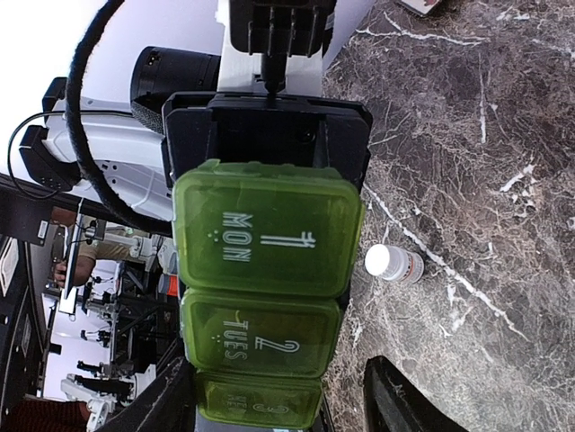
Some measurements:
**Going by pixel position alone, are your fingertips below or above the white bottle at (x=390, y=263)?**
In the photo, the fingertips are below the white bottle at (x=390, y=263).

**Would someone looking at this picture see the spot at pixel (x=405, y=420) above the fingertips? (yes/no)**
No.

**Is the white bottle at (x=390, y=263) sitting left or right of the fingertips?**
Going by the photo, right.

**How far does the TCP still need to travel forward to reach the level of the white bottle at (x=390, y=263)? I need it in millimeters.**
149 millimeters ahead.

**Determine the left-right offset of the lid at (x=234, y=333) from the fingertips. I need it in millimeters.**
I'd say 12 millimeters to the left.

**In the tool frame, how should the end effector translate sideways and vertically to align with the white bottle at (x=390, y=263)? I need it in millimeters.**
You'd move 95 millimeters to the right and 58 millimeters down.

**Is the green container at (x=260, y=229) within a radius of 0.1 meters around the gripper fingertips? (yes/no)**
Yes

